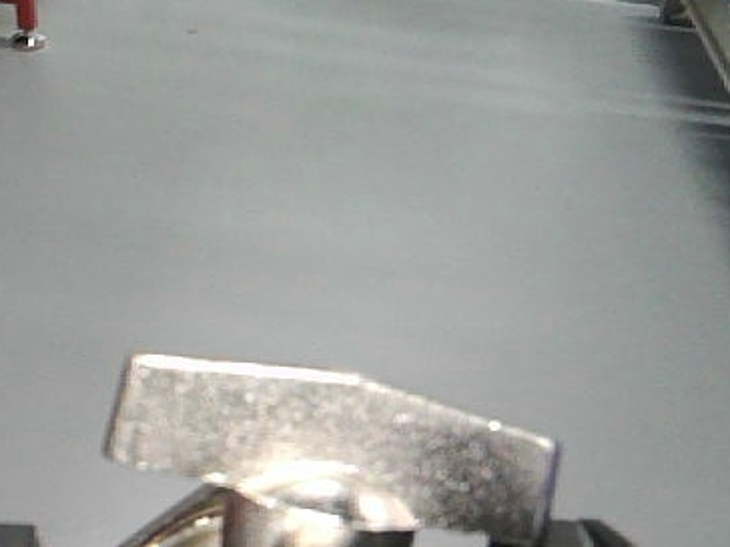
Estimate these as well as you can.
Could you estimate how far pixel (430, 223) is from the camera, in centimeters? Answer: About 203.2 centimeters from the camera.
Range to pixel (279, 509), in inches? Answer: I'd say 4.1 inches.
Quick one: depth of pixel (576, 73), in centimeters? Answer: About 262.8 centimeters from the camera.
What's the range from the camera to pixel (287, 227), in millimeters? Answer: I'd estimate 1952 millimeters.
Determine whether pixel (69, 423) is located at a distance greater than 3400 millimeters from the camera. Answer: no
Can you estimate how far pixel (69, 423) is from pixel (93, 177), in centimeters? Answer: ~66.9 centimeters
